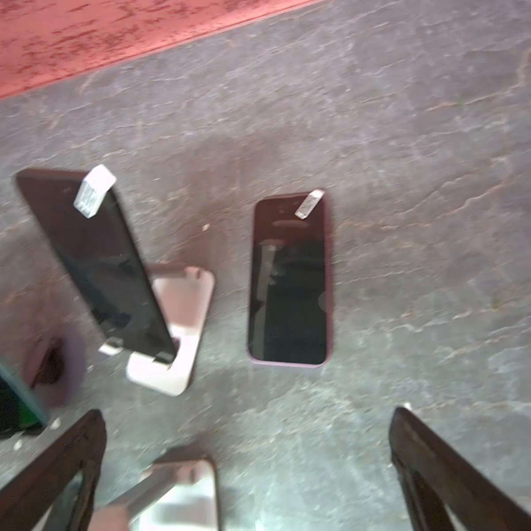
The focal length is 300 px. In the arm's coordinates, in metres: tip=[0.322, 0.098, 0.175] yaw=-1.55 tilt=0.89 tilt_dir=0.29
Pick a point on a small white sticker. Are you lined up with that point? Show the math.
Small white sticker: at (98, 181)
Going straight down, the gripper lands at: (308, 407)
Error right in the image: about -0.073 m
Error up in the image: about 0.099 m
Image right, in the arm's axes = (cos(yaw), sin(yaw)) = (cos(-1.55), sin(-1.55)) = (0.021, -1.000)
Image up, in the arm's axes = (-sin(yaw), cos(yaw)) = (1.000, 0.021)
Move = error right * image right + error up * image up = -0.073 * (0.021, -1.000) + 0.099 * (1.000, 0.021) = (0.097, 0.075) m
New position = tip + move = (0.322, 0.098) + (0.097, 0.075) = (0.419, 0.173) m
Distance to move = sqrt(0.097^2 + 0.075^2) = 0.123 m
Lined up (within 0.02 m)? 0.123 >= 0.02, so no
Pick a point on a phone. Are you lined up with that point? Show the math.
Phone: at (290, 288)
Going straight down, the gripper lands at: (308, 407)
Error right in the image: about -0.008 m
Error up in the image: about 0.090 m
Image right, in the arm's axes = (cos(yaw), sin(yaw)) = (cos(-1.55), sin(-1.55)) = (0.021, -1.000)
Image up, in the arm's axes = (-sin(yaw), cos(yaw)) = (1.000, 0.021)
Move = error right * image right + error up * image up = -0.008 * (0.021, -1.000) + 0.090 * (1.000, 0.021) = (0.090, 0.010) m
New position = tip + move = (0.322, 0.098) + (0.090, 0.010) = (0.412, 0.108) m
Distance to move = sqrt(0.090^2 + 0.010^2) = 0.091 m
Lined up (within 0.02 m)? 0.091 >= 0.02, so no
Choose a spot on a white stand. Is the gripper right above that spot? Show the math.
White stand: at (184, 286)
Going straight down, the gripper lands at: (308, 407)
Error right in the image: about -0.115 m
Error up in the image: about 0.101 m
Image right, in the arm's axes = (cos(yaw), sin(yaw)) = (cos(-1.55), sin(-1.55)) = (0.021, -1.000)
Image up, in the arm's axes = (-sin(yaw), cos(yaw)) = (1.000, 0.021)
Move = error right * image right + error up * image up = -0.115 * (0.021, -1.000) + 0.101 * (1.000, 0.021) = (0.099, 0.117) m
New position = tip + move = (0.322, 0.098) + (0.099, 0.117) = (0.421, 0.215) m
Distance to move = sqrt(0.099^2 + 0.117^2) = 0.153 m
Lined up (within 0.02 m)? 0.153 >= 0.02, so no
